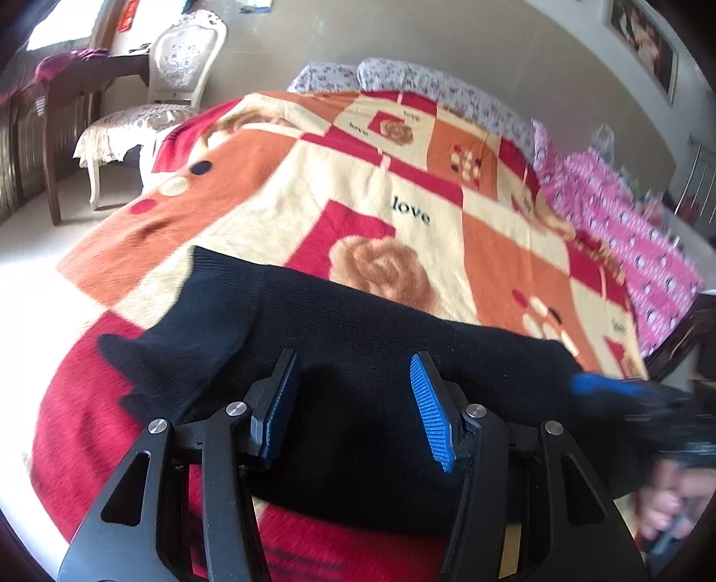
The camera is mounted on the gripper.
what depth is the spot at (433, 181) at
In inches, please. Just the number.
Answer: 15
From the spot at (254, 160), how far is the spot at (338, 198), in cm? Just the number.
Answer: 12
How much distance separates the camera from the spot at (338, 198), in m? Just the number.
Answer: 0.31
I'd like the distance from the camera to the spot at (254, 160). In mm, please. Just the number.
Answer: 310
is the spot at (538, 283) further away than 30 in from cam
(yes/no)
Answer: No.
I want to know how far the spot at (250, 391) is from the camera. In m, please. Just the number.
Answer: 0.09
